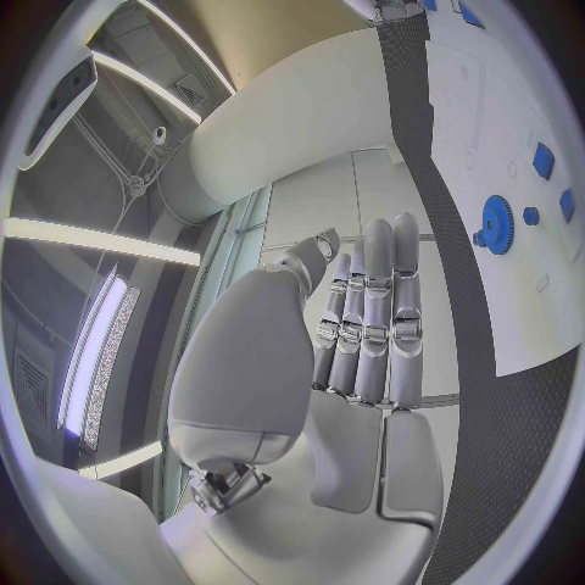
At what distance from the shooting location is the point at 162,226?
1.31m

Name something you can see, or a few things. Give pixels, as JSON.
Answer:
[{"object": "gear", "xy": [496, 222]}, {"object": "board", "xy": [512, 110]}]

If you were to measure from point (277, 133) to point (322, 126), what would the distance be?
340 mm

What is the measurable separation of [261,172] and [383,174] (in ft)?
3.71

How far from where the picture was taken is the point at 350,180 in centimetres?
139.4

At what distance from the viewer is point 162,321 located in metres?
1.31

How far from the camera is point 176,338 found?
121.0 cm

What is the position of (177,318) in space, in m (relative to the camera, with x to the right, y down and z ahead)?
(-1.087, 0.181, 1.290)

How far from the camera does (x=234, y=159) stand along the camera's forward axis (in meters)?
1.16

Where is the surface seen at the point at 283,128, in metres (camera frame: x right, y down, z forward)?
(-0.092, -0.986, 0.999)

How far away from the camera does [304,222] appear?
140.8 centimetres

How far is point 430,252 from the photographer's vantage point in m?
0.96

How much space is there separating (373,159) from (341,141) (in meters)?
0.58

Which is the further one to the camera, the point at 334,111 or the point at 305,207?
the point at 305,207

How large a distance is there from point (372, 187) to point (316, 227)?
0.62 metres

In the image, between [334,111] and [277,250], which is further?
[277,250]

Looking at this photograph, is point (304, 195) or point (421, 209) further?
point (304, 195)

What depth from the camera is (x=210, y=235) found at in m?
1.57
